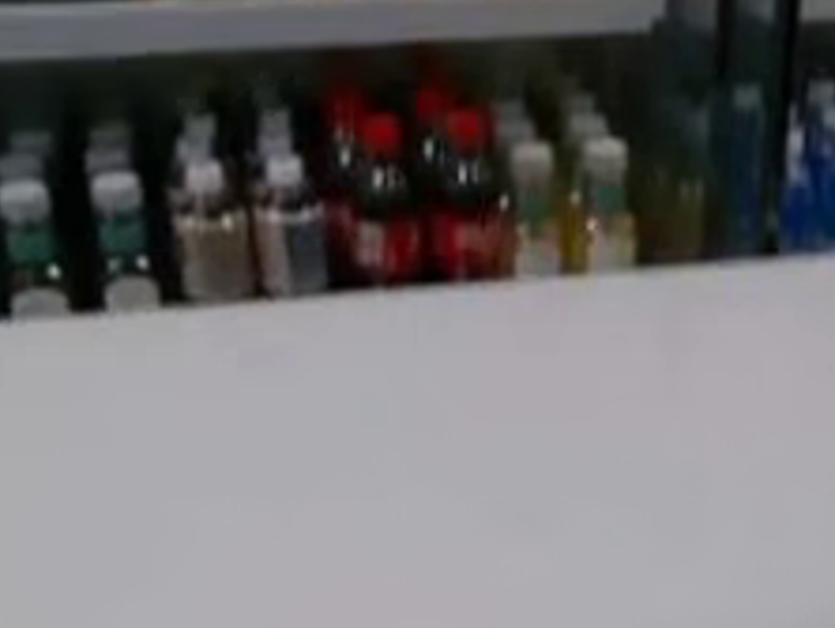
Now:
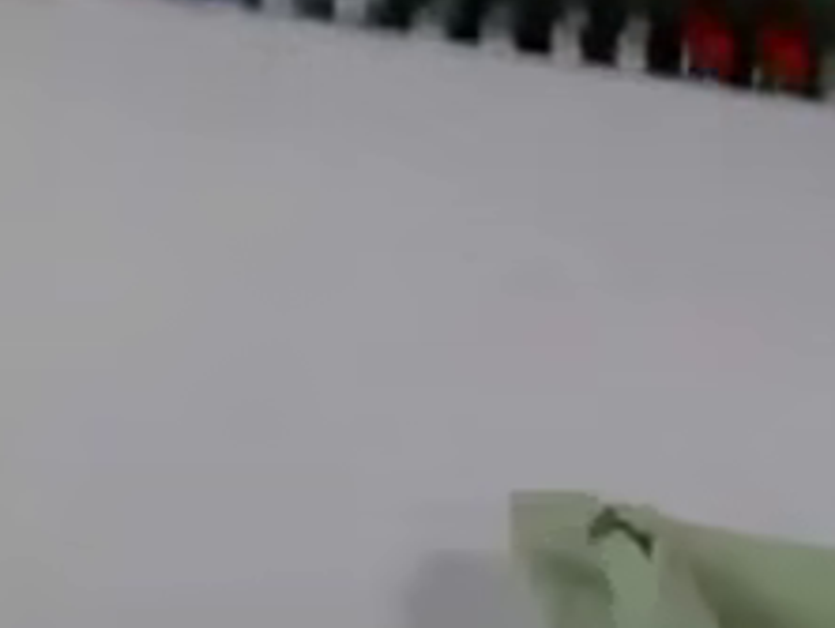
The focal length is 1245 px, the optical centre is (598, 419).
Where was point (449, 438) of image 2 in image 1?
out of view
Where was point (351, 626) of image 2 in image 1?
out of view
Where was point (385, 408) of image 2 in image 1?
out of view
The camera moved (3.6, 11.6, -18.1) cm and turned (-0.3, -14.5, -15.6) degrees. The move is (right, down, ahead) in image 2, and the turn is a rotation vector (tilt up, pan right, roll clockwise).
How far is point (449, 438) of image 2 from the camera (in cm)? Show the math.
Same point in image 1: out of view, so can't triangulate
Depth by eye ~ 32.3 cm
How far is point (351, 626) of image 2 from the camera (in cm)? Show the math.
Same point in image 1: out of view, so can't triangulate
Depth by eye ~ 26.4 cm
